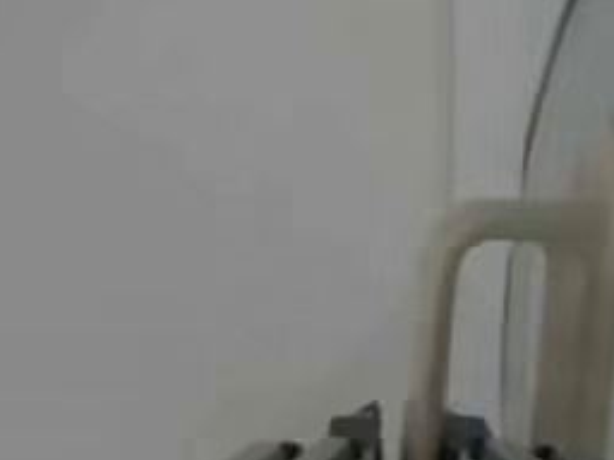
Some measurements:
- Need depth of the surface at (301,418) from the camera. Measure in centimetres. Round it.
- 56 cm
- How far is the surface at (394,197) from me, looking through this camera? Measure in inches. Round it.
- 21 in
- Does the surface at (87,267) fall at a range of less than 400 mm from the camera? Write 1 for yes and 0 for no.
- 0
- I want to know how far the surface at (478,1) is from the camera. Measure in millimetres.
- 415 mm
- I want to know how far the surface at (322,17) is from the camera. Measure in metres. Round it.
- 0.49 m
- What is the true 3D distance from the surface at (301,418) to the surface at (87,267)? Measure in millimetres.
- 180 mm
